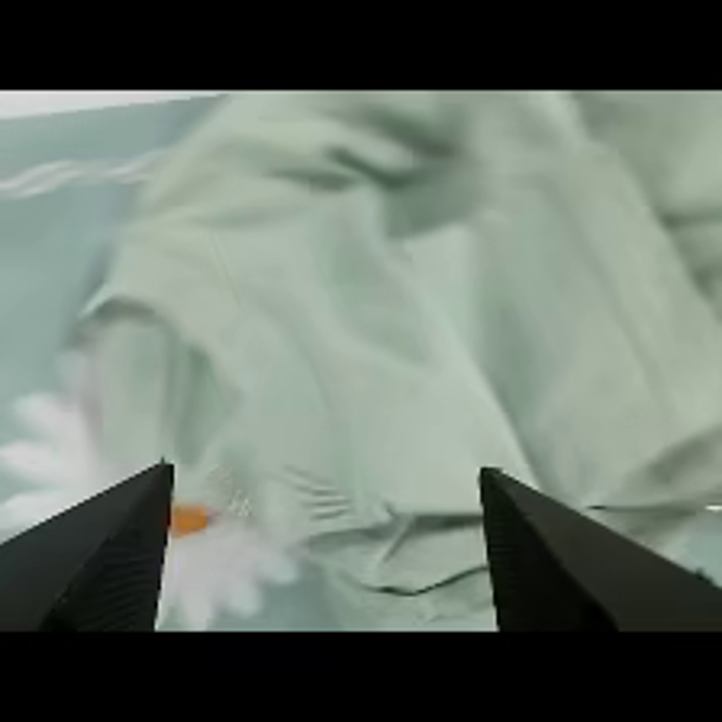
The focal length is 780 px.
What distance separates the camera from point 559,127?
296mm

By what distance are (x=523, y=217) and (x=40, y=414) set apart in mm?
192

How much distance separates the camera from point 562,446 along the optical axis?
0.33m

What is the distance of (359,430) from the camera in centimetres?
29.9

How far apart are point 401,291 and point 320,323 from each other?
0.03m

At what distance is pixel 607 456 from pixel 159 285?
8.12 inches

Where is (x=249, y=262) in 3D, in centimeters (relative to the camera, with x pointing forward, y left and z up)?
(27.0, 3.0, 3.9)

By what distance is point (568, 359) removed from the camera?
0.32 meters

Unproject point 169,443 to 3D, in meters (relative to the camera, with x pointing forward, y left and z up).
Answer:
(0.277, 0.060, -0.025)

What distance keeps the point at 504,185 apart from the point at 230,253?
0.11m

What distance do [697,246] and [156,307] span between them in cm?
22.7

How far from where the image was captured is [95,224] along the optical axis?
9.85 inches

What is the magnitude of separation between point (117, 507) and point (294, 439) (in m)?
0.19

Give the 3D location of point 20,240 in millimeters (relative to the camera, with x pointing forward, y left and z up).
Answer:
(245, 100, 42)

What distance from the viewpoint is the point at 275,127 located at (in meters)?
0.26

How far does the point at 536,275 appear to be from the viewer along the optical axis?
0.31 metres

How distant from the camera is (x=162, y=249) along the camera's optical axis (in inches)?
10.20

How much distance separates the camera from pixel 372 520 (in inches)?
12.28
